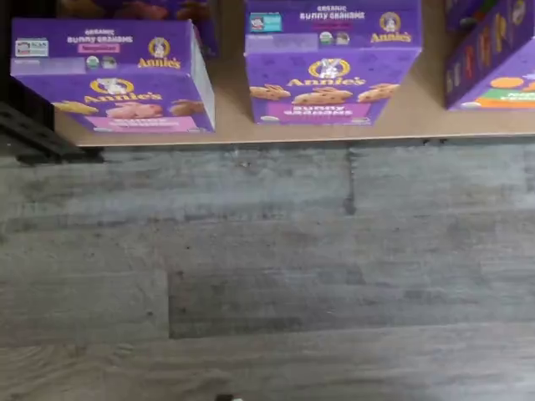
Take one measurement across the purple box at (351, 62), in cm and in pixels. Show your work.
True span ≈ 13.6 cm
Edge pixels: (247, 62), (413, 62)
Span in pixels = 413 - 247 = 166 px
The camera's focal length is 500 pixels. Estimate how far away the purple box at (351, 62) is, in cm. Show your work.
Depth = focal length * true span / span in pixels = 500 * 13.6 / 166 = 41.0 cm
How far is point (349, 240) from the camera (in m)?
0.641
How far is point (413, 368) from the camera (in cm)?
62.0
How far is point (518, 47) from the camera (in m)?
0.419
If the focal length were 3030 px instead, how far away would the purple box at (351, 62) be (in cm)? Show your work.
Depth = focal length * true span / span in pixels = 3030 * 13.6 / 166 = 248.2 cm
